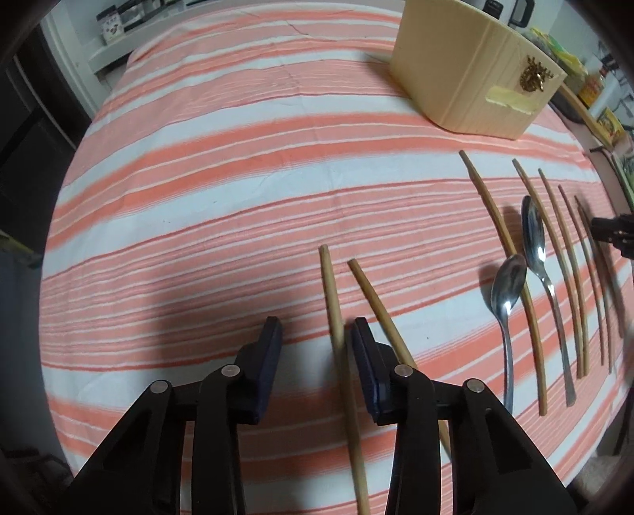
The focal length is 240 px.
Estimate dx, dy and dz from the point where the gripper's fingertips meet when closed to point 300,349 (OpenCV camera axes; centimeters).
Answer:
(-0.7, 1.0, -1.0)

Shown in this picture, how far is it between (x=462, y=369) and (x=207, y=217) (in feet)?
0.599

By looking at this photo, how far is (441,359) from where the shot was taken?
120 millimetres

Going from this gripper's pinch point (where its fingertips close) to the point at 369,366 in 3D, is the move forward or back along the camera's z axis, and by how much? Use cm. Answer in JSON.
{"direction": "back", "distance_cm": 4.9}

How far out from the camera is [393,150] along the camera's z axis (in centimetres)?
16.4

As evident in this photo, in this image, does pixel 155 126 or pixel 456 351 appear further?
pixel 155 126

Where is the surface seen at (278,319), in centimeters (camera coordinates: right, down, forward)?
(-1.8, 2.7, 11.4)

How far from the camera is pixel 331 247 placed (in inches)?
5.44

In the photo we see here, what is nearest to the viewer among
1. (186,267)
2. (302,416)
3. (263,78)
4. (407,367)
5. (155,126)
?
(407,367)

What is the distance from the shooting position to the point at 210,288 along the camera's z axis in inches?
5.05

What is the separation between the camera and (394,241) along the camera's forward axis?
0.141m

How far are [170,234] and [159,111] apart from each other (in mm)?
156

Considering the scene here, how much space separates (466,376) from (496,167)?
183 mm

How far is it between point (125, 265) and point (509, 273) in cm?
24.9

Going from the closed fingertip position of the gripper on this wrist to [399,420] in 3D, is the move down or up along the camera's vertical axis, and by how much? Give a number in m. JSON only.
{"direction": "down", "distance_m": 0.018}

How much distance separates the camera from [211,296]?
127 mm

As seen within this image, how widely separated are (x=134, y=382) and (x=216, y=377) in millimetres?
91

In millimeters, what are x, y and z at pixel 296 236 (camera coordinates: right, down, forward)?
(-11, -15, 140)

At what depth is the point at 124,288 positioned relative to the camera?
0.409 feet

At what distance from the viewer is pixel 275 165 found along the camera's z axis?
155 millimetres

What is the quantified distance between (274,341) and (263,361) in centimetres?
1.7

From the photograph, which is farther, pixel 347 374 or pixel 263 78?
pixel 263 78

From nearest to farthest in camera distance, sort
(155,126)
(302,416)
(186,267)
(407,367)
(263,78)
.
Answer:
(407,367) → (302,416) → (186,267) → (155,126) → (263,78)

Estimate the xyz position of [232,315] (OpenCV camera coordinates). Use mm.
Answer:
(-44, 29, 124)

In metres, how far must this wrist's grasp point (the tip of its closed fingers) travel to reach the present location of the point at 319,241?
0.047

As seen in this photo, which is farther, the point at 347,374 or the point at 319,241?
the point at 319,241

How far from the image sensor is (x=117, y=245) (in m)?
0.133
